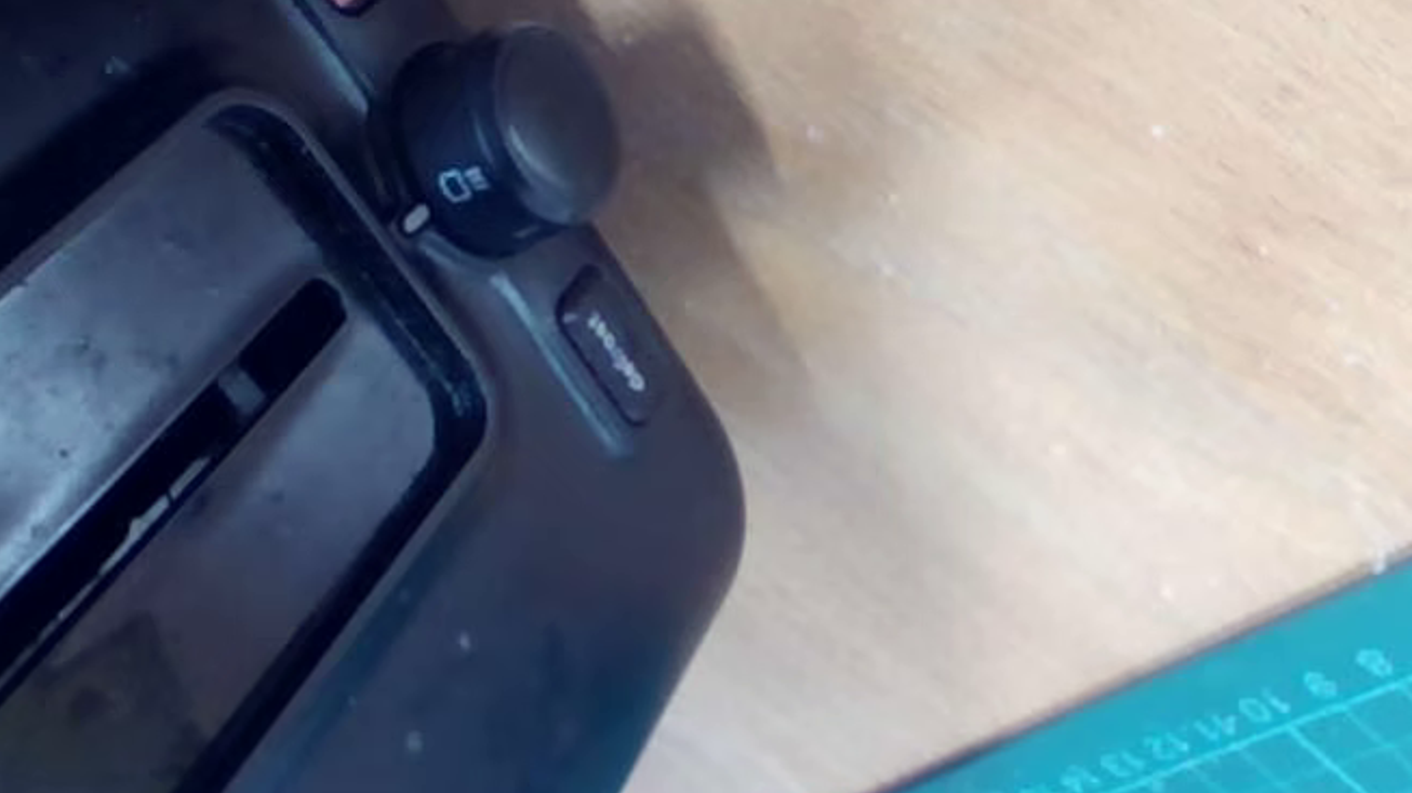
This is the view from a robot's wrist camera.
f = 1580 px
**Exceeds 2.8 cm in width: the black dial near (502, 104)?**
yes

